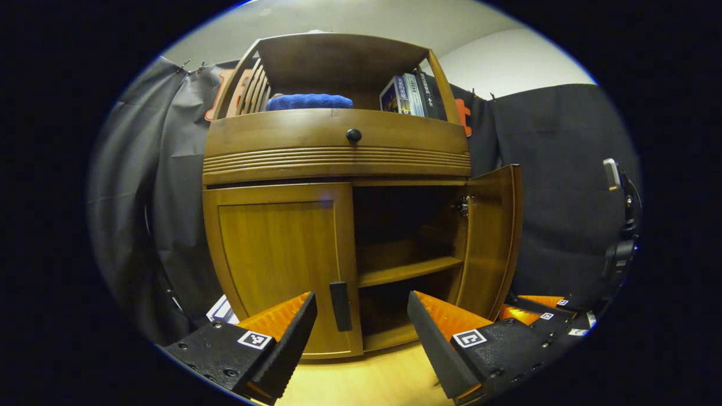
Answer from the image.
Prompt: Depth to the point at (228, 135), please. I need it in inches.
Response: ~9.9 inches

Prompt: From the camera's point of view, is the shoe cabinet at (339, 152) more than 20 inches away?
Response: nope

Prompt: Camera-to-point at (518, 194) range? I need it in inches.
Response: ~9.1 inches

